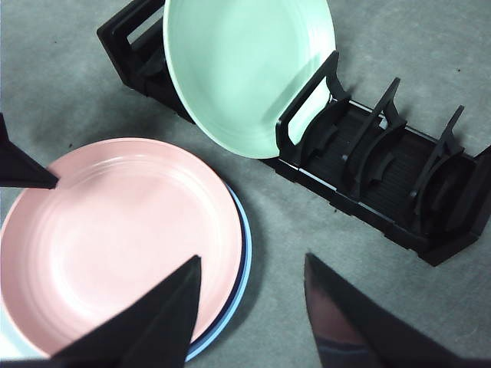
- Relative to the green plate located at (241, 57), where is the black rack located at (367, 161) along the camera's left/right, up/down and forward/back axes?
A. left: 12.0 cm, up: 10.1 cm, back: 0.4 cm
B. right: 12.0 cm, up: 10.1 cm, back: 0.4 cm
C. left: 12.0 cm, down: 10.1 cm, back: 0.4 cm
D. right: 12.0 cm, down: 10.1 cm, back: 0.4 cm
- D
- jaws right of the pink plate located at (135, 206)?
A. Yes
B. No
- A
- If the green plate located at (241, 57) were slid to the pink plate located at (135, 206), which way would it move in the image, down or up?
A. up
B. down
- B
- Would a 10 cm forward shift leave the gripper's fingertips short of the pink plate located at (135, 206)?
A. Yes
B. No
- A
